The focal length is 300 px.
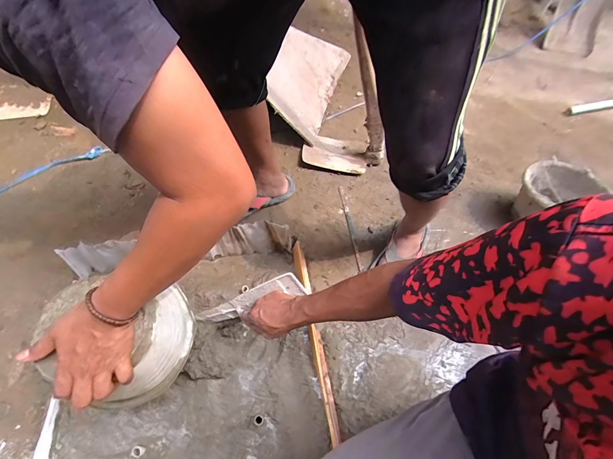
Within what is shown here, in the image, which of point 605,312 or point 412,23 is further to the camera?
point 412,23

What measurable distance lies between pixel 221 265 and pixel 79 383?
0.462 meters

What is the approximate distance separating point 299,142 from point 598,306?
98.2 cm

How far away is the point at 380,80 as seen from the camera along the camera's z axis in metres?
0.416

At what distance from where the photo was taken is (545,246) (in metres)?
0.200

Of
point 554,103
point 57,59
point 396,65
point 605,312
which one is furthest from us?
point 554,103

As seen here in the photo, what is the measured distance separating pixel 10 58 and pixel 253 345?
64.3 centimetres

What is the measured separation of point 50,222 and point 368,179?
3.136ft

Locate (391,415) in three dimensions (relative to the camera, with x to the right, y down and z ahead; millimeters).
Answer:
(183, 400, 651)

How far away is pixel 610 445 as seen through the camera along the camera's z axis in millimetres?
178

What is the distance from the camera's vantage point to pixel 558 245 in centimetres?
19.3

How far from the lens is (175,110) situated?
27.4 centimetres

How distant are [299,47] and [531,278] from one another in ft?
3.927

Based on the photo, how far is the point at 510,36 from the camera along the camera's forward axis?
1747 millimetres

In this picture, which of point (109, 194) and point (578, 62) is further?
point (578, 62)

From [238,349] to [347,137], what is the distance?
82.3 centimetres

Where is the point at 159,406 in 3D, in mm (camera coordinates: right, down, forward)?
(-311, 373, 639)

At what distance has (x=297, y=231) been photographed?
89.7cm

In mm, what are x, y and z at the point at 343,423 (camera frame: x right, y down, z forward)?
(78, 408, 637)

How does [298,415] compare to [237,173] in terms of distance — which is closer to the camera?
[237,173]

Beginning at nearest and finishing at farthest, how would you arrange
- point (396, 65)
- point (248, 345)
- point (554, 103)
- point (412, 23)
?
point (412, 23) → point (396, 65) → point (248, 345) → point (554, 103)

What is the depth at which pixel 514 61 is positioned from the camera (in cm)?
153.9

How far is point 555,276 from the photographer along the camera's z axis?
0.184 metres
